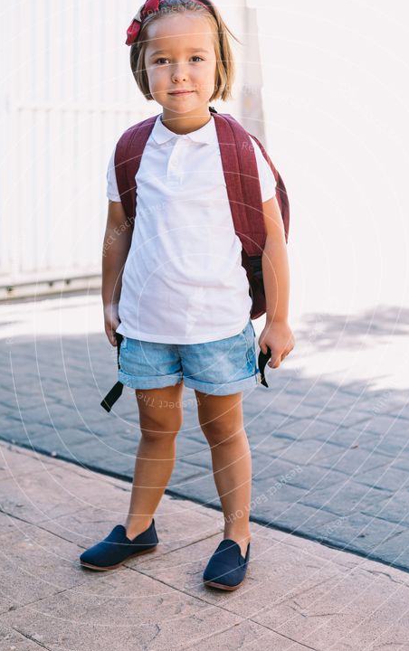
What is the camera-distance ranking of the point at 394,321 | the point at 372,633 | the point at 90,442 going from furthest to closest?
the point at 394,321 > the point at 90,442 > the point at 372,633

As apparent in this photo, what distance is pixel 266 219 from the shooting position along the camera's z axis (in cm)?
265

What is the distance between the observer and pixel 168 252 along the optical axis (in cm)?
263

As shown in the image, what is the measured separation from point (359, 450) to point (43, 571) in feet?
5.13

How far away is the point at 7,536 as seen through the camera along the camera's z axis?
306 cm

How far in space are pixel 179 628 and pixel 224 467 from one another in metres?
0.50

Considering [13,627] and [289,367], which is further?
[289,367]

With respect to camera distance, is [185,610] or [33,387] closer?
[185,610]

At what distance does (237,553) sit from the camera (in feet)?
9.10

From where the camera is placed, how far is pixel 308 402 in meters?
4.67

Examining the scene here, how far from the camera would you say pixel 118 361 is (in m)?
2.83

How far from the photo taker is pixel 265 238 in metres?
2.67

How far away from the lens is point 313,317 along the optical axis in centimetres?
689

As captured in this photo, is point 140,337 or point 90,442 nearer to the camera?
point 140,337

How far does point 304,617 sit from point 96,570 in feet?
2.09

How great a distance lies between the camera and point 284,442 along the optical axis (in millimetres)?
4045

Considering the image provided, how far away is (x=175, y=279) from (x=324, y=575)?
94 cm

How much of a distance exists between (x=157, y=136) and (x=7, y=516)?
53.8 inches

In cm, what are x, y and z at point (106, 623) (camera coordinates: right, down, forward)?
(-25, 76, 250)

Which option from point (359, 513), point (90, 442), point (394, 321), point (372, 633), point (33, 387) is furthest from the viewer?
point (394, 321)

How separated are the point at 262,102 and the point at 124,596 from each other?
7804 mm

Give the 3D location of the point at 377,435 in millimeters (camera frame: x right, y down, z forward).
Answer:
(725, 460, 4127)

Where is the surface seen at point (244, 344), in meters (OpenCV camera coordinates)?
(0.11, 0.05, 2.71)
